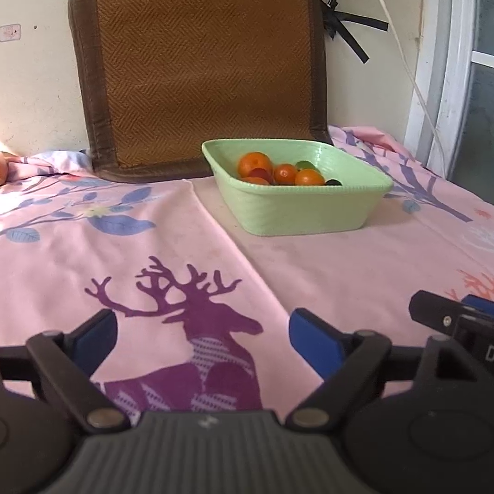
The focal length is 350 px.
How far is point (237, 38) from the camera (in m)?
0.454
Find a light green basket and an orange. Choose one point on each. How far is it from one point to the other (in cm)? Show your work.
Light green basket: pixel (275, 209), depth ≈ 28.8 cm
Orange: pixel (254, 161), depth ≈ 39.4 cm
Difference across the image ≈ 6.4 cm
Depth difference = 39.4 − 28.8 = 10.6 cm
Straight-line distance = √(difference across the image² + depth difference²) = √(6.4² + 10.6²) = 12.4 cm
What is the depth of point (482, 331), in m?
0.108
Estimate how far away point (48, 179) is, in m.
0.440
